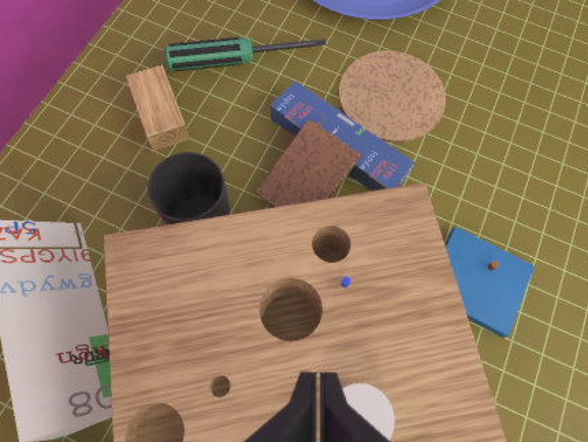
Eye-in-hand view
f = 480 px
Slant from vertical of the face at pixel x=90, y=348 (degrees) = 42
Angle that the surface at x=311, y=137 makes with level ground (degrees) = 19
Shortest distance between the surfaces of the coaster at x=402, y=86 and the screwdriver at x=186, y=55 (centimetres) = 3
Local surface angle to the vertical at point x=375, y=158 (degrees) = 90
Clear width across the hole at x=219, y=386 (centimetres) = 1
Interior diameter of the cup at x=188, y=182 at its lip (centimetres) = 5
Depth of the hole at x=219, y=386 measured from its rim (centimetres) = 1
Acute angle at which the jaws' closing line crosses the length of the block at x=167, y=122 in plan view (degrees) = 66
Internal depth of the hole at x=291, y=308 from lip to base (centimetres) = 4
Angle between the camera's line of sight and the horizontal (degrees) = 68
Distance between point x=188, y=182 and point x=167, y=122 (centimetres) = 6
